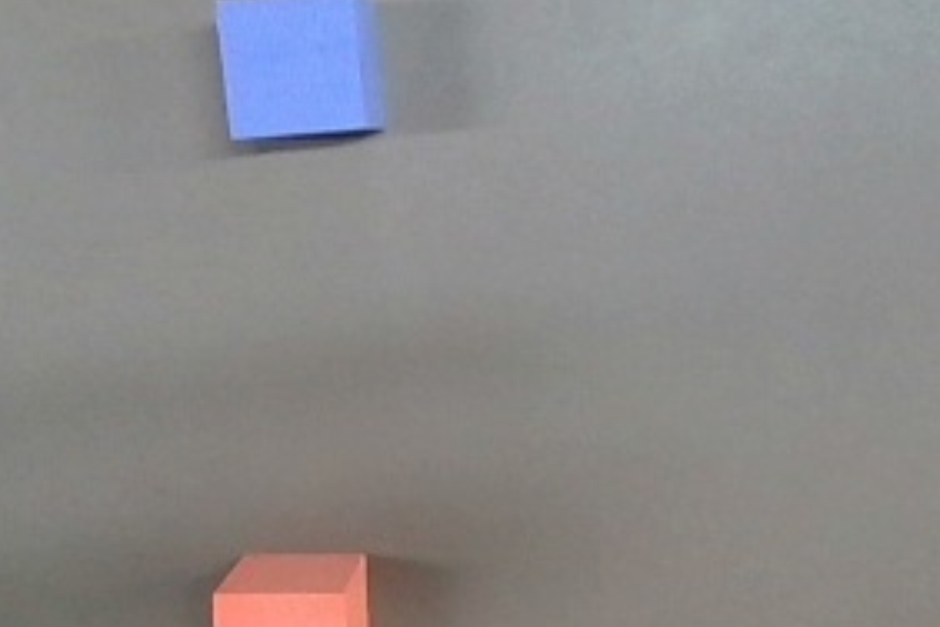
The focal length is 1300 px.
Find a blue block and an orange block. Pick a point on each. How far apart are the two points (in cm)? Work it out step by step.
Blue block: pixel (298, 51), depth ≈ 55.0 cm
Orange block: pixel (291, 611), depth ≈ 58.9 cm
Offset in the image plane ≈ 24.8 cm
Depth offset = 58.9 - 55.0 = 3.9 cm
Straight-line distance = sqrt(offset in the image plane^2 + depth offset^2) = sqrt(24.8^2 + 3.9^2) = 25.1 cm
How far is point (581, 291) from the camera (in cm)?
62.7
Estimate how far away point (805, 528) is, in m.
0.644
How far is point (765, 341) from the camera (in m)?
0.629
